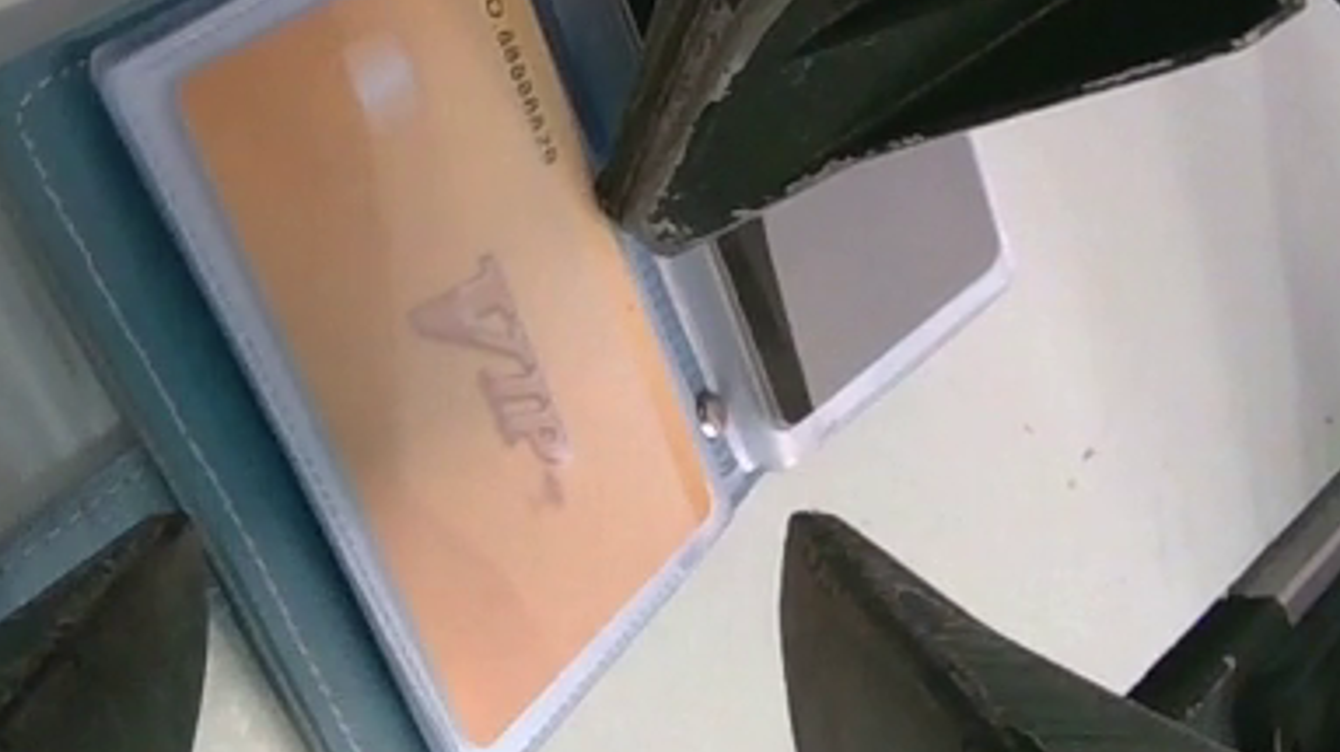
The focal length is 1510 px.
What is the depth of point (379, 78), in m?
0.169
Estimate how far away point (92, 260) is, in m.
0.150
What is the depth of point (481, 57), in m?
0.180
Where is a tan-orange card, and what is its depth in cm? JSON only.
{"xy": [379, 127], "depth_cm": 16.9}
